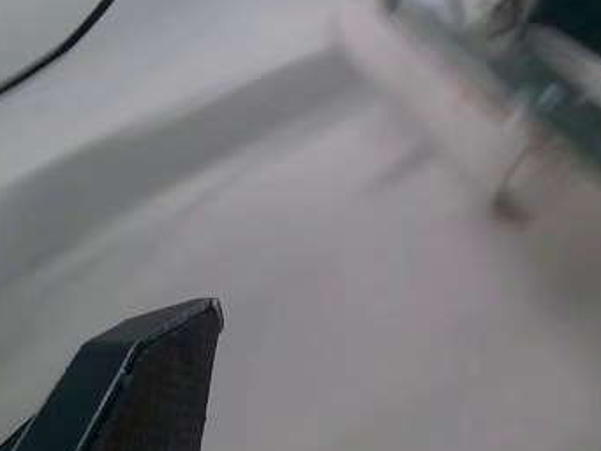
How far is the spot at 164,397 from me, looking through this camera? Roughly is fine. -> approx. 8 cm
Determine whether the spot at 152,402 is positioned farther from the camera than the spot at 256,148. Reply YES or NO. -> NO
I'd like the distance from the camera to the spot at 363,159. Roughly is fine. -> approx. 37 cm
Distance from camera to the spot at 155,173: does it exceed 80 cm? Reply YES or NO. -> NO
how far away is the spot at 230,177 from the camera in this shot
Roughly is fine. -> approx. 39 cm
